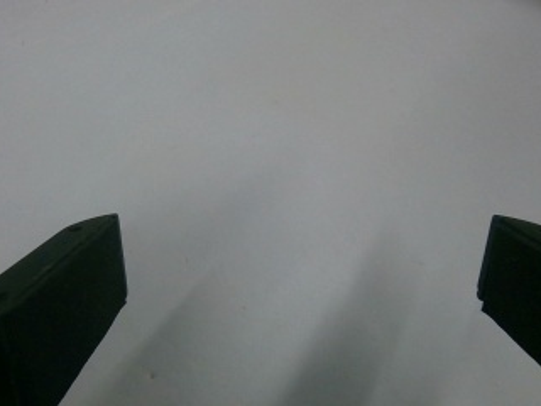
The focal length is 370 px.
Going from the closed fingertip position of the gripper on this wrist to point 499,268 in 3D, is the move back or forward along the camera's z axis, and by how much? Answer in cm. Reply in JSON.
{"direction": "back", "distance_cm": 3.1}

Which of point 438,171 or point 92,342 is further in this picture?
point 438,171

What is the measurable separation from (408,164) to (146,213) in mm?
125

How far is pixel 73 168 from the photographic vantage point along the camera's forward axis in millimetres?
147

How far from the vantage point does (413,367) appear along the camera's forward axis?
0.124 m

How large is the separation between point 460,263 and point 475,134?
9.0 cm

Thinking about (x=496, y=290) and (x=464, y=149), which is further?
(x=464, y=149)

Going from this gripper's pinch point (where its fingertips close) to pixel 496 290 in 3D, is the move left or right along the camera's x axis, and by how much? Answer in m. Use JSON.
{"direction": "right", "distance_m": 0.043}

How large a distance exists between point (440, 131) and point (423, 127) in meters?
0.010

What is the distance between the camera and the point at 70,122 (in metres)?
0.161

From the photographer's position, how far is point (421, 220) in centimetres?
16.2

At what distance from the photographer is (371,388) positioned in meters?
0.118

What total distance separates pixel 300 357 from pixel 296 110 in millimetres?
121

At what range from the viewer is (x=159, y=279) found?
127mm

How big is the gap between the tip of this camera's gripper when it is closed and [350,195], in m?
0.058

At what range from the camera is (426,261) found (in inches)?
5.92

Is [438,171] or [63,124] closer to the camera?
[63,124]

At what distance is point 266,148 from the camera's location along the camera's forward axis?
17.2 centimetres

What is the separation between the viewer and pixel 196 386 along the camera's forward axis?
0.110 m

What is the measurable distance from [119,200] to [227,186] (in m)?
0.043

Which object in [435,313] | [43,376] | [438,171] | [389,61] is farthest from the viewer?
[389,61]

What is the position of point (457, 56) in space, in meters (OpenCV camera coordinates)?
(0.129, -0.101, 0.253)

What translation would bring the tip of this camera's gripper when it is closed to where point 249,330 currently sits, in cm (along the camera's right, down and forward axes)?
(-1.6, 3.5, 0.9)

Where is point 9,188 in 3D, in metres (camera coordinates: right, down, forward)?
(-0.099, -0.005, 0.137)

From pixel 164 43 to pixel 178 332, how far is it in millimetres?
161

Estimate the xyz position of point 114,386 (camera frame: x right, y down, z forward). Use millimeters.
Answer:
(-46, 54, 106)

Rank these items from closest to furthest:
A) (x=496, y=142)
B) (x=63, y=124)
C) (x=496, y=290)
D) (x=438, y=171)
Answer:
1. (x=496, y=290)
2. (x=63, y=124)
3. (x=438, y=171)
4. (x=496, y=142)
